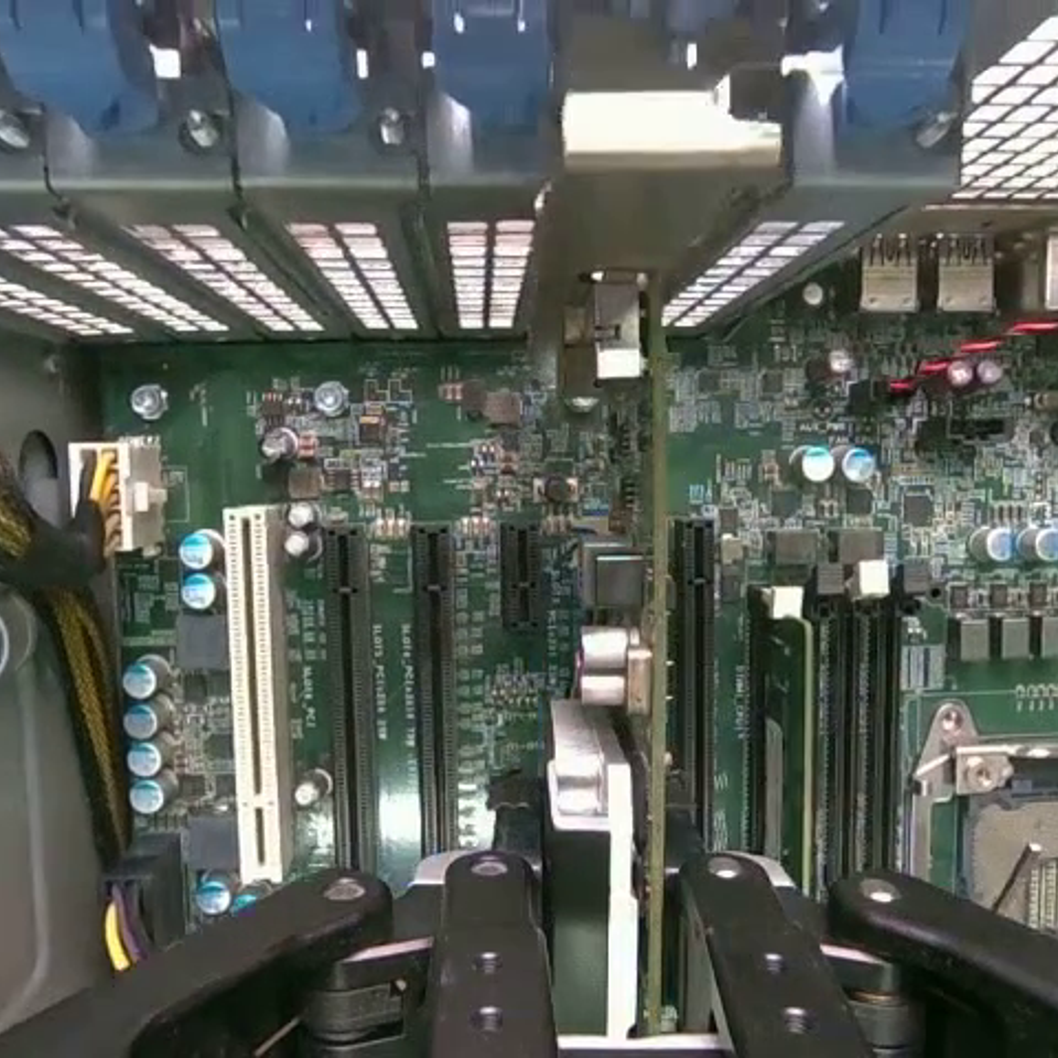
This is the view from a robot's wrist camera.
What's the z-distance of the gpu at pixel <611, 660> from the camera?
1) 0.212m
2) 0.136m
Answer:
2
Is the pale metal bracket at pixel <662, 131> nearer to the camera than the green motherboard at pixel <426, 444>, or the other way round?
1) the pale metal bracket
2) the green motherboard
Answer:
1
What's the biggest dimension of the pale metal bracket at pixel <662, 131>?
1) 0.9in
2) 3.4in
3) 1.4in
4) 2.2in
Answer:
1
